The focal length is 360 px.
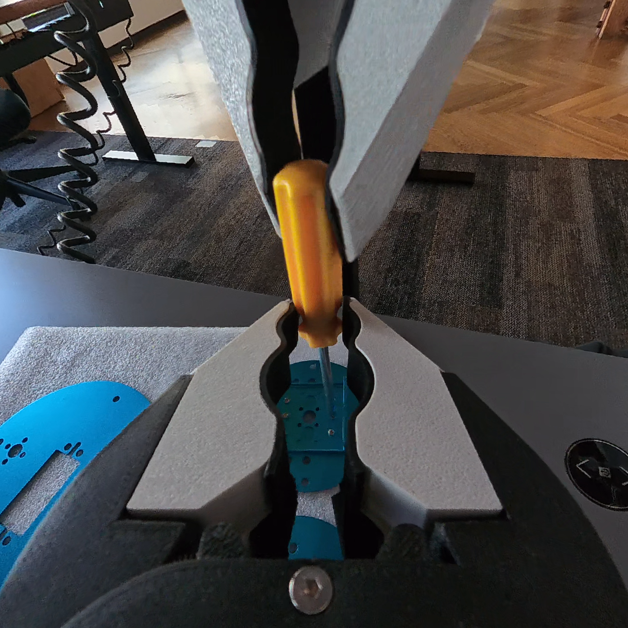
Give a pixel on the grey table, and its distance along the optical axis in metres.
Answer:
(545, 419), 0.194 metres

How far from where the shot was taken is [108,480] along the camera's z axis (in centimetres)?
6.8

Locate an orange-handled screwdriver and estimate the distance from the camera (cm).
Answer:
(309,259), 10.8 cm

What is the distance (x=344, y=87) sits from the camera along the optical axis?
7.5 centimetres

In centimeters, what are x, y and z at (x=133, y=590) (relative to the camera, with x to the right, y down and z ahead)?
(-2.5, 3.8, 4.8)

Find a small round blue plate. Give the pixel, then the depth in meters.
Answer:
(311,419), 0.206 meters

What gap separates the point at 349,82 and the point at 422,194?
166.7 cm

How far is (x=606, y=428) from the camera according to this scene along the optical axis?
186 millimetres

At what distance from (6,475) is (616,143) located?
2.319 metres

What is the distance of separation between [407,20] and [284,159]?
0.151 feet

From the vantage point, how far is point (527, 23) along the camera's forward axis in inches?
116.97

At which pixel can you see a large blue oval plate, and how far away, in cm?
(16, 489), 20.1 cm

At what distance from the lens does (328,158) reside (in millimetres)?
334

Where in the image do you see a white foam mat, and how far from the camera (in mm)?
(77, 353), 266 mm

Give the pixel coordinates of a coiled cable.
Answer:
[76,129]

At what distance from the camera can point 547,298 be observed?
3.754ft

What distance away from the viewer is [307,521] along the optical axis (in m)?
0.170

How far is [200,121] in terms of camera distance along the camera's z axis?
2.402 meters

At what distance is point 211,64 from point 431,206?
158.4 centimetres

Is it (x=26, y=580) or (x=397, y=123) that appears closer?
(x=26, y=580)

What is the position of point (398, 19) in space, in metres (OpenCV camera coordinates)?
(0.015, -0.050, 0.065)
